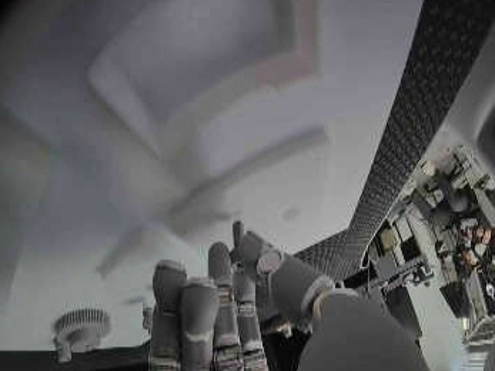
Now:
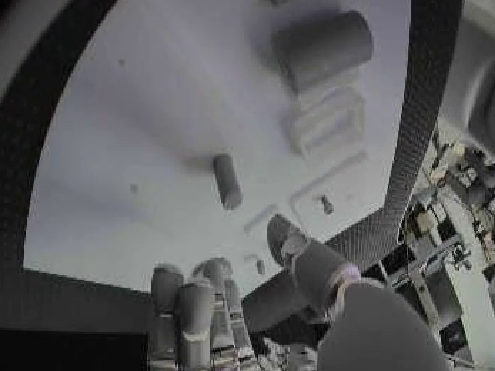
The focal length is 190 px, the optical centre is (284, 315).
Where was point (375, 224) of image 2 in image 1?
[341, 244]
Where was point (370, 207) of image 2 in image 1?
[330, 226]
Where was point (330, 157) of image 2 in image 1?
[242, 124]
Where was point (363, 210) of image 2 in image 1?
[318, 230]
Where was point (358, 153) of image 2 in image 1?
[312, 125]
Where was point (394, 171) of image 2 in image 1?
[373, 177]
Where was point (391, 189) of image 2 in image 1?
[364, 203]
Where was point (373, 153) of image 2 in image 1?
[342, 133]
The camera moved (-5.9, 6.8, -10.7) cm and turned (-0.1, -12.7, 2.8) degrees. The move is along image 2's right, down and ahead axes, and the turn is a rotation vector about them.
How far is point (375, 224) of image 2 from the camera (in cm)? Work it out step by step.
Same point in image 1: (341, 244)
Lens distortion: too large to triangulate
Estimated depth ~ 40.4 cm
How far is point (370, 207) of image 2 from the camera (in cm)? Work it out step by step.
Same point in image 1: (330, 226)
Lens distortion: too large to triangulate
Estimated depth ~ 31.9 cm
